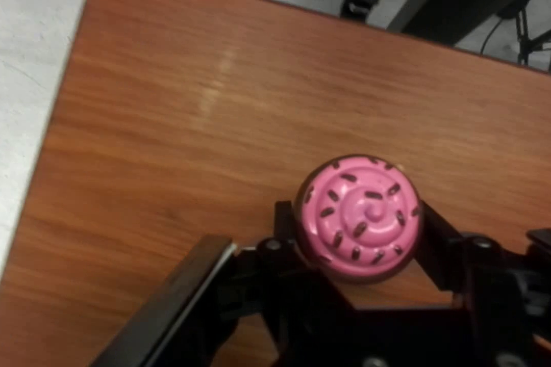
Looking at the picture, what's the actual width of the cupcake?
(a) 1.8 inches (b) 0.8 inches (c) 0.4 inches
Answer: a
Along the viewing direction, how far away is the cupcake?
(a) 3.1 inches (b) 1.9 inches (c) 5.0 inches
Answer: c
